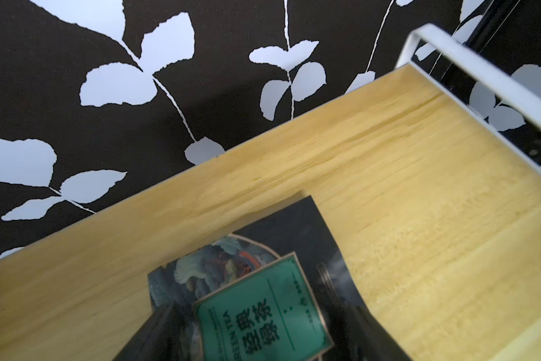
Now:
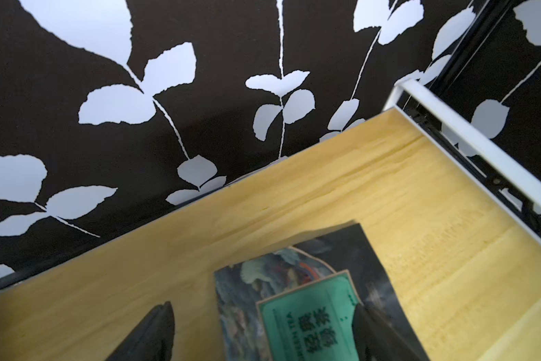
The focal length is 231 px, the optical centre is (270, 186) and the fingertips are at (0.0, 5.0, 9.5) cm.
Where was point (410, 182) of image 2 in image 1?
[425, 147]
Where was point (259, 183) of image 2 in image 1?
[251, 151]
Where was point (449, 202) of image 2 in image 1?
[473, 168]
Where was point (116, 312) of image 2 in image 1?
[93, 287]
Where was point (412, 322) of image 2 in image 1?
[421, 304]
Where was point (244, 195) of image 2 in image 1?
[234, 164]
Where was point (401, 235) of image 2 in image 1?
[412, 206]
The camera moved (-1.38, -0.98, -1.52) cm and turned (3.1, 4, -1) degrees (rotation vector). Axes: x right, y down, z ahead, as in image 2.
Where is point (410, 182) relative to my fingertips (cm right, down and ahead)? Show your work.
Same point in image 1: (425, 147)
Lens distortion: small
Corrected for the turn = (425, 147) rotated by (-3.1, -4, 1) degrees = (402, 164)
Shift in y = 164 - 182 = -18 px
Pixels from centre = 164 - 186 = -22 px
Depth = (focal length * move down - pixels from centre * move ahead) / shift = (231 * (-0.98) - (-22) * (-1.52)) / (-18) = (-226.38 - 33.44) / (-18) = -259.82 / (-18) = 14.4 cm
Right of the camera = (x - centre x) * depth / focal length = (410 - 270) * 14.4 / 231 = 8.7 cm
Down from the camera = (y - centre y) * depth / focal length = (182 - 186) * 14.4 / 231 = -0.2 cm
From the fingertips = (right, down, depth) - fingertips = (8.7, -0.2, 14.4) - (0.0, 5.0, 9.5) = (8.7, -5.2, 4.9) cm
Would the fingertips close on that exact spot? no
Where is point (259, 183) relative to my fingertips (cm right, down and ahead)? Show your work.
Same point in image 1: (251, 151)
Lens distortion: small
Corrected for the turn = (251, 151) rotated by (-3.1, -4, 1) degrees = (235, 163)
Shift in x = 235 - 259 = -24 px
Pixels from centre = 235 - 270 = -35 px
Depth = (focal length * move right - pixels from centre * move ahead) / shift = (231 * (-1.38) - (-35) * (-1.52)) / (-24) = (-318.78 - 53.2) / (-24) = -371.98 / (-24) = 15.5 cm
Right of the camera = (x - centre x) * depth / focal length = (259 - 270) * 15.5 / 231 = -0.7 cm
Down from the camera = (y - centre y) * depth / focal length = (183 - 186) * 15.5 / 231 = -0.2 cm
From the fingertips = (right, down, depth) - fingertips = (-0.7, -0.2, 15.5) - (0.0, 5.0, 9.5) = (-0.7, -5.2, 6.0) cm
Would the fingertips close on that exact spot? no
